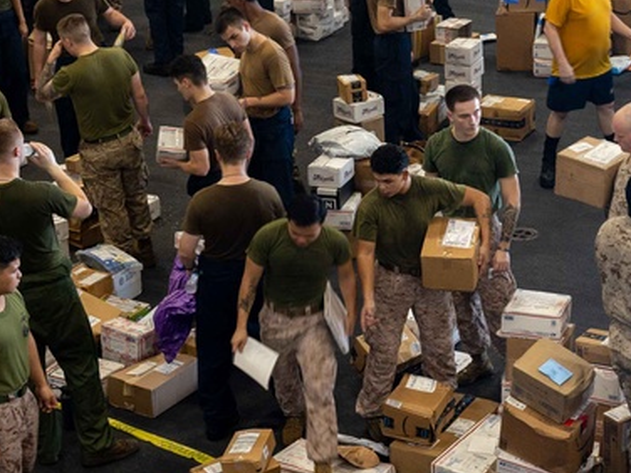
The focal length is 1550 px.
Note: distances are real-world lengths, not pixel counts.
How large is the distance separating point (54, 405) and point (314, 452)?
1.31 m

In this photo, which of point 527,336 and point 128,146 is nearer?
point 527,336

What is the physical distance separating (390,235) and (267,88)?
2.28 metres

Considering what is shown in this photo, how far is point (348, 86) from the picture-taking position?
38.2 ft

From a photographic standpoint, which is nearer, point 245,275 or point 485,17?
point 245,275

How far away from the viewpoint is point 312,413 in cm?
789

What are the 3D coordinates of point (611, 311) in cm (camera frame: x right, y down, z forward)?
(138, 35, 717)

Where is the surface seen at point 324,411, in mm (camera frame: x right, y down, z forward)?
(51, 882, 7887)

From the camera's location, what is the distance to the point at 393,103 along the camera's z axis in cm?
1184

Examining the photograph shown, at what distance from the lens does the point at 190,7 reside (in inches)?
600

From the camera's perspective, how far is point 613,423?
7.39 m

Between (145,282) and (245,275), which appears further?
(145,282)

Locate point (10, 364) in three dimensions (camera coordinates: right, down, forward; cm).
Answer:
(-135, 57, 710)

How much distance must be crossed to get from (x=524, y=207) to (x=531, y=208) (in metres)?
0.05

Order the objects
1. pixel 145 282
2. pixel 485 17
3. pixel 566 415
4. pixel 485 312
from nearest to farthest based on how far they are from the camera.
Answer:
pixel 566 415
pixel 485 312
pixel 145 282
pixel 485 17

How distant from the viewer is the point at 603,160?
8784 mm

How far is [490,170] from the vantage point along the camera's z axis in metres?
8.25

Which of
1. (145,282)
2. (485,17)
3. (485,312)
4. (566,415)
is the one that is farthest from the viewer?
(485,17)

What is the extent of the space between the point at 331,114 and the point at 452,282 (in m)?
5.36

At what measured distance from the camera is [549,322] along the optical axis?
821cm

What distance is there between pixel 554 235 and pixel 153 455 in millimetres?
3448

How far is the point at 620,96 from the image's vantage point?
1309cm

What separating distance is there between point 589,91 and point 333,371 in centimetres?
387
